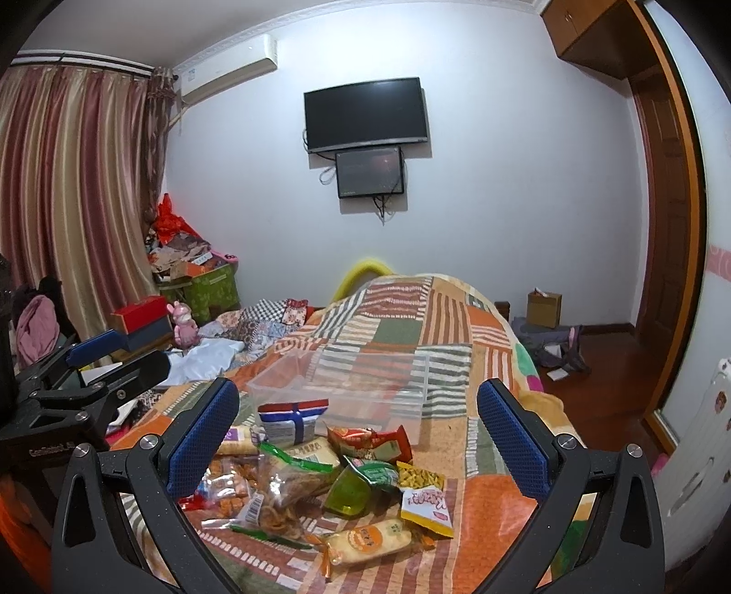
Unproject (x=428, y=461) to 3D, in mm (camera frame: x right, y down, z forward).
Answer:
(90, 200, 310)

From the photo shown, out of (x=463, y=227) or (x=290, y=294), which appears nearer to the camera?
(x=463, y=227)

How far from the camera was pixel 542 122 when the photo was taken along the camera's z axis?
1.232 m

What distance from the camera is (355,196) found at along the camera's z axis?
1.608m

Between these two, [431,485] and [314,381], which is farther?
[314,381]

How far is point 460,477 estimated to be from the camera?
269 millimetres

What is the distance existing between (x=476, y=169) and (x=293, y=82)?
4.415ft

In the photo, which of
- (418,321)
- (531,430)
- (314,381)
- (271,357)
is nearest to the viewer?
(531,430)

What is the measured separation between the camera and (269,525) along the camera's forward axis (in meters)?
0.190

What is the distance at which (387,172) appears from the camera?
150.6 cm

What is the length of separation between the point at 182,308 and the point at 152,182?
56.14 inches

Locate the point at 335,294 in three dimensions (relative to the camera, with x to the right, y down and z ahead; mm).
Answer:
(-147, -61, 1909)

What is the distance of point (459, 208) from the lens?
5.120 feet

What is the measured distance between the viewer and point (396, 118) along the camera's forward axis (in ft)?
4.542

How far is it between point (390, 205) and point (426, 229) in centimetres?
26.5

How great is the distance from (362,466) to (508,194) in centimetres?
172.8

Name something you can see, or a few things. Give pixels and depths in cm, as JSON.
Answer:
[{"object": "green jelly cup", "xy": [352, 491], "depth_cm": 23.9}, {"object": "yellow-and-red sachet", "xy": [427, 500], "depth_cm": 21.9}, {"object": "orange-labelled cake packet", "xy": [370, 539], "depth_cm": 18.2}, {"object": "red crinkled packet", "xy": [370, 441], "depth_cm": 28.6}]

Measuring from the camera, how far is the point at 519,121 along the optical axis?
127.4 cm
